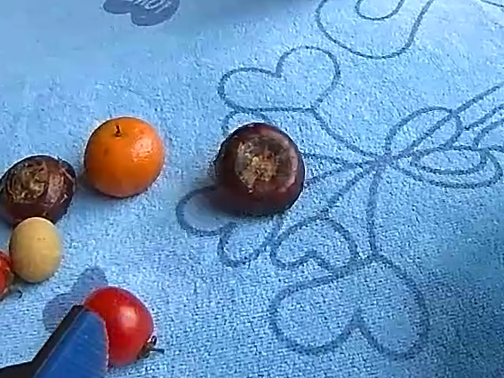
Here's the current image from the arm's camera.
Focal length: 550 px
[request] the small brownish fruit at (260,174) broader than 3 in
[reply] no
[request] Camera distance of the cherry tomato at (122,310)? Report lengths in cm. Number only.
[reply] 18.5
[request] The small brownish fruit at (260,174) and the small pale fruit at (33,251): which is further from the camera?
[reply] small brownish fruit
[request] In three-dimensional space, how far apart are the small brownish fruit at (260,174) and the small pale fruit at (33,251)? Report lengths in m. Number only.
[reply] 0.106
